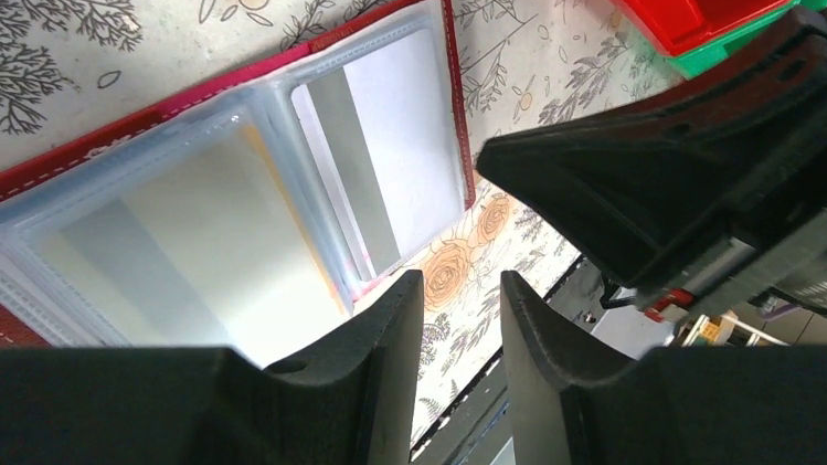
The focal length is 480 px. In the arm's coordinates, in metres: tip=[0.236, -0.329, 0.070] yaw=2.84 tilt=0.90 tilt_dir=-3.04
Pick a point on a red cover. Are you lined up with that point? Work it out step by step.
Red cover: at (43, 167)
Going straight down, the gripper lands at: (373, 222)
Gap right in the picture ≈ -0.078 m
Gap up in the picture ≈ 0.048 m
Picture right, in the arm's axes = (cos(yaw), sin(yaw)) = (cos(2.84), sin(2.84)) = (-0.955, 0.297)
Picture up, in the arm's axes = (-sin(yaw), cos(yaw)) = (-0.297, -0.955)
Move = gap right × picture right + gap up × picture up = -0.078 × (-0.955, 0.297) + 0.048 × (-0.297, -0.955) = (0.060, -0.069) m
Target = tip + move = (0.236, -0.329) + (0.060, -0.069) = (0.296, -0.398) m
Distance to move = √(0.060² + (-0.069)²) = 0.091 m
Lined up (within 0.02 m)? 0.091 ≥ 0.02, so no
